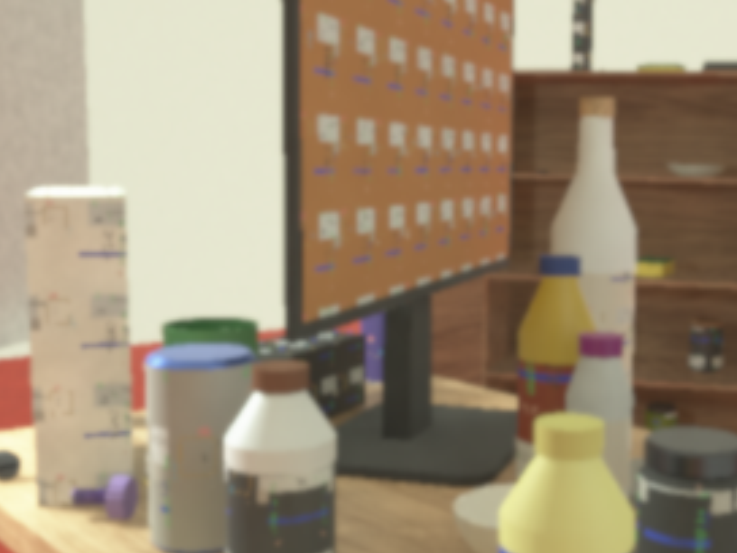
1. Estimate the true distance between pixel column 643, row 486 and the monitor at column 391, row 136.
My estimate is 346 mm.
2. Tell me the distance from the viewpoint to the monitor at column 391, row 136.
It's 780 mm away.
3. I want to know how far the box at column 79, row 340 is from the camera.
It's roughly 755 mm from the lens.
4. Has pixel column 643, row 486 got more than 1100 mm of space between it and the camera? (Y/N)
N
5. what is distance between the box at column 79, row 340 and pixel column 678, row 437
roughly 420 mm
6. What depth does the camera see pixel column 643, row 188 at?
Roughly 2469 mm.
